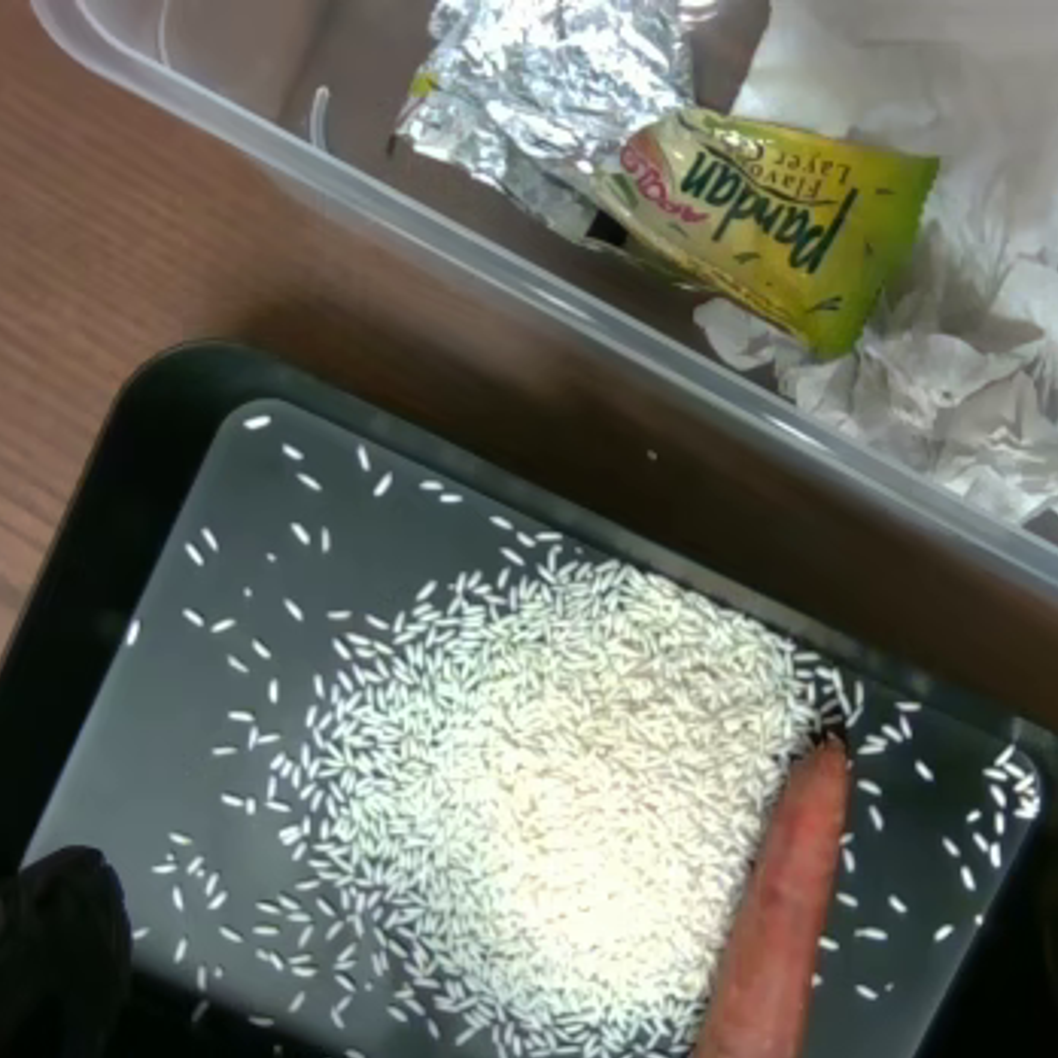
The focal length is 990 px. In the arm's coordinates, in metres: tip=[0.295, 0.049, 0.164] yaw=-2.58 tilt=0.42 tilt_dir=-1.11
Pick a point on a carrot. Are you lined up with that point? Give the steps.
Carrot: at (737, 1029)
Going straight down, the gripper lands at: (547, 653)
Gap right in the picture ~ 0.049 m
Gap up in the picture ~ -0.093 m
Picture right, in the arm's axes = (cos(yaw), sin(yaw)) = (cos(-2.58), sin(-2.58)) = (-0.846, -0.533)
Picture up, in the arm's axes = (-sin(yaw), cos(yaw)) = (0.533, -0.846)
Move = gap right * picture right + gap up * picture up = 0.049 * (-0.846, -0.533) + (-0.093) * (0.533, -0.846) = (-0.091, 0.053) m
New position = tip + move = (0.295, 0.049) + (-0.091, 0.053) = (0.204, 0.102) m
Distance to move = sqrt((-0.091)**2 + 0.053**2) = 0.105 m
Lined up (within 0.02 m)? 0.105 >= 0.02, so no
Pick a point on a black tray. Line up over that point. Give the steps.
Black tray: at (183, 475)
Going straight down, the gripper lands at: (547, 653)
Gap right in the picture ~ -0.095 m
Gap up in the picture ~ 0.046 m
Picture right, in the arm's axes = (cos(yaw), sin(yaw)) = (cos(-2.58), sin(-2.58)) = (-0.846, -0.533)
Picture up, in the arm's axes = (-sin(yaw), cos(yaw)) = (0.533, -0.846)
Move = gap right * picture right + gap up * picture up = -0.095 * (-0.846, -0.533) + 0.046 * (0.533, -0.846) = (0.105, 0.012) m
New position = tip + move = (0.295, 0.049) + (0.105, 0.012) = (0.400, 0.061) m
Distance to move = sqrt(0.105**2 + 0.012**2) = 0.106 m
Already lined up (within 0.02 m)? 0.106 >= 0.02, so no
